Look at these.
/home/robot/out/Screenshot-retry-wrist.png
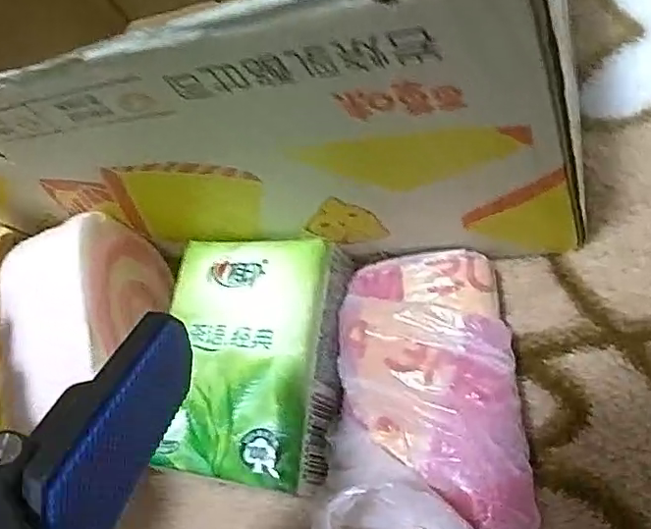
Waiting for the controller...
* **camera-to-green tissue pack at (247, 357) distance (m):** 0.165
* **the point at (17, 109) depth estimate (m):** 0.135
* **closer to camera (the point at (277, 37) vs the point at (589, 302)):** point at (277, 37)
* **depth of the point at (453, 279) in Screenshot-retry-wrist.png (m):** 0.161
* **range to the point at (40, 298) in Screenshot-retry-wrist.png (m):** 0.182
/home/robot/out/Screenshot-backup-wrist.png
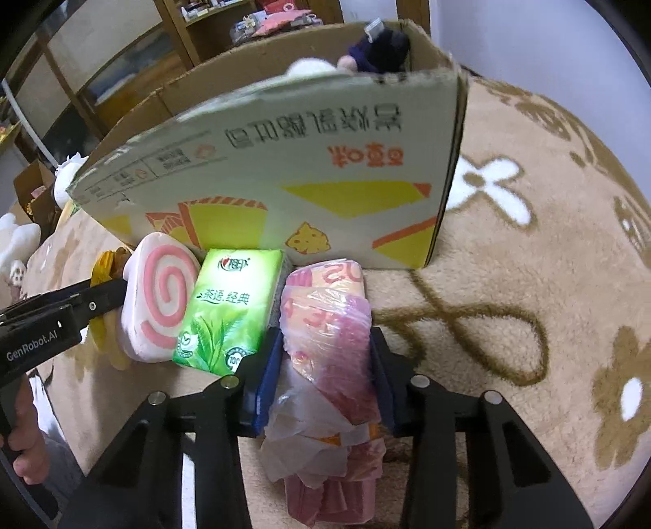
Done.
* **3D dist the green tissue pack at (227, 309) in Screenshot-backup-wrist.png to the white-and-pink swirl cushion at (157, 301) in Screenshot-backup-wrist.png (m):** 0.047
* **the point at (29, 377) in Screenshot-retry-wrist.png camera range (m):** 0.180
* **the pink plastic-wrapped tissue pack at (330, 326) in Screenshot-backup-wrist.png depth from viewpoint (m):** 0.108
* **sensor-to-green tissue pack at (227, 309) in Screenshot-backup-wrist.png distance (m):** 0.119
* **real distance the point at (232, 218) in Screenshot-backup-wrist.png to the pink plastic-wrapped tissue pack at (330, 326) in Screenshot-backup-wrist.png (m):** 0.068
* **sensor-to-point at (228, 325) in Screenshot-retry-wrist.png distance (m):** 0.172
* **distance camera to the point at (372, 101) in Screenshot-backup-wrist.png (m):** 0.055
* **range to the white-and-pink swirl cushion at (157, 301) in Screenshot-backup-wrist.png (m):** 0.119
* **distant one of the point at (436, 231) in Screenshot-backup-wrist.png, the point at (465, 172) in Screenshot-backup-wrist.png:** point at (465, 172) in Screenshot-backup-wrist.png
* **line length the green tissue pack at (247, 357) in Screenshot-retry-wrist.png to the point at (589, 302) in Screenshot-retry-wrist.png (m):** 0.095
